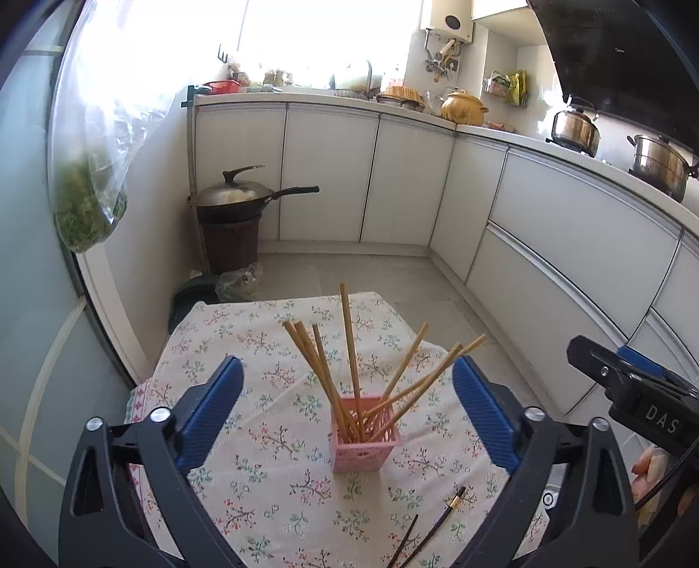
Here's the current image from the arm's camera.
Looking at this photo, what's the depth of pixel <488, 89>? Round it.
111 centimetres
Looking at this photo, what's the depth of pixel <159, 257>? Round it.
72 centimetres
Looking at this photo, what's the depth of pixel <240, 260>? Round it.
99 centimetres
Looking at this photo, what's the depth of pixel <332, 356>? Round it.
48 centimetres
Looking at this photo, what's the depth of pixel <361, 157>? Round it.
111 centimetres
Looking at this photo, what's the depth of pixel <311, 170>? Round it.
109 centimetres
